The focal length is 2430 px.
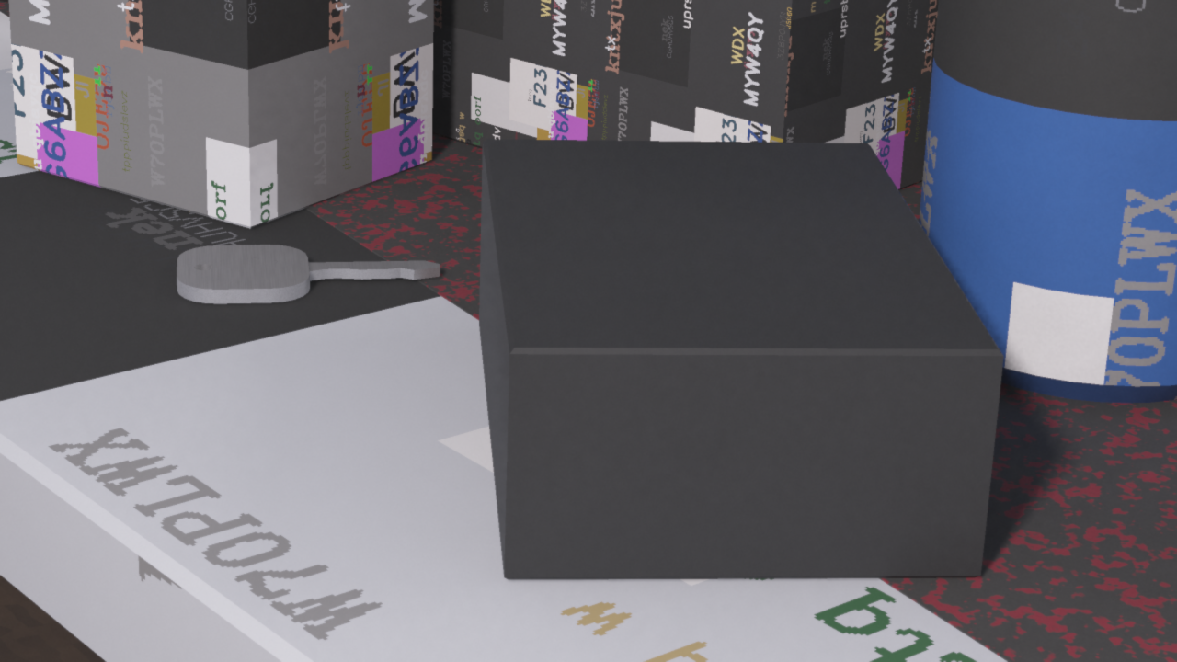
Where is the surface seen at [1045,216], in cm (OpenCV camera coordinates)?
(8.6, -2.1, 45.5)

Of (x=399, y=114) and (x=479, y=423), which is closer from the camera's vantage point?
(x=479, y=423)

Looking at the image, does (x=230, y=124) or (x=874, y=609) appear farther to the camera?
(x=230, y=124)

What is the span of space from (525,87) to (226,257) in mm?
107

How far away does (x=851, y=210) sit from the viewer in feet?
1.47

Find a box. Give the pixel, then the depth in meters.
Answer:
(726, 366), 0.380 meters

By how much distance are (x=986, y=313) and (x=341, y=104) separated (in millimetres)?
172

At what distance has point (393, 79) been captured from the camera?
22.79 inches

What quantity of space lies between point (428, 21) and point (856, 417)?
0.23m

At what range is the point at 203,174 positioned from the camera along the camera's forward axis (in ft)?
1.81

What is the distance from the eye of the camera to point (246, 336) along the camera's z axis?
488 mm

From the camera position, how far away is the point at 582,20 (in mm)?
578

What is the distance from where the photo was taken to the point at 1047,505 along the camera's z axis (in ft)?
1.40

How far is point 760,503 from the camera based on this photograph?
1.277 ft

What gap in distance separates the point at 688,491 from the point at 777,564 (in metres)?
0.02

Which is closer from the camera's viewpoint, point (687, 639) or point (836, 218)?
point (687, 639)

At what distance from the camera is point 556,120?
23.30 inches

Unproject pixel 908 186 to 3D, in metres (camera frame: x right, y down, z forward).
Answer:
(0.078, -0.035, 0.594)
